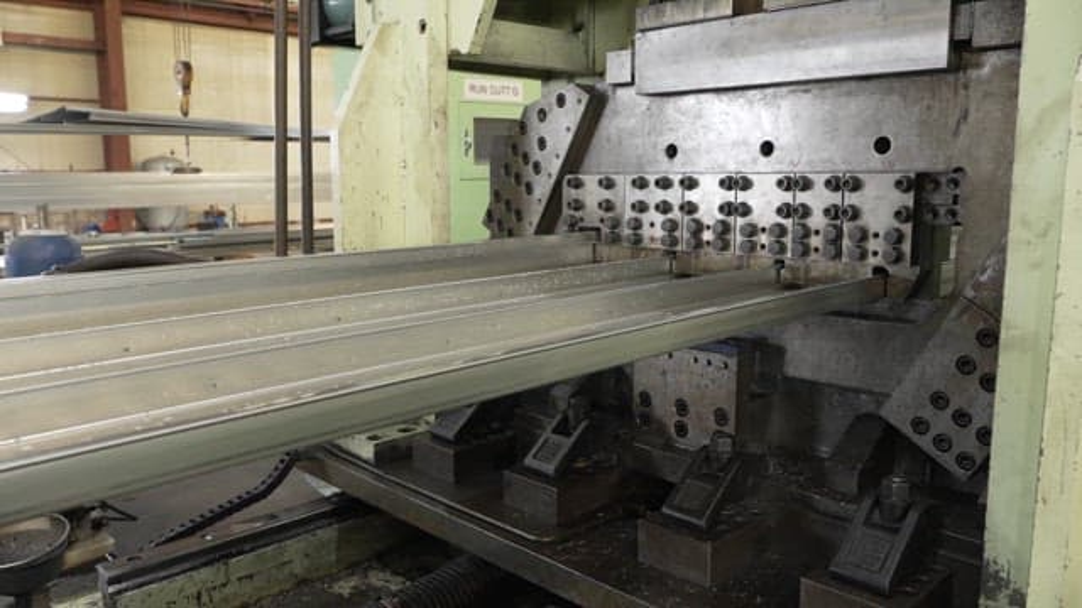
What is the distance between the camera and point (83, 396)?
A: 104 cm
B: 157 cm
C: 353 cm
D: 235 cm
D
What is the distance between the camera and the black cable at (230, 504)?
A: 771 cm
B: 413 cm
B
What is the distance between the camera and point (1079, 407)?
A: 501 cm
B: 266 cm
C: 944 cm
B
What is the distance between the camera and point (939, 29)?
A: 182 cm
B: 561 cm
C: 320 cm
D: 104 cm
C
What is the distance between the camera and point (372, 233)?
A: 412 cm
B: 136 cm
C: 78 cm
D: 237 cm
A
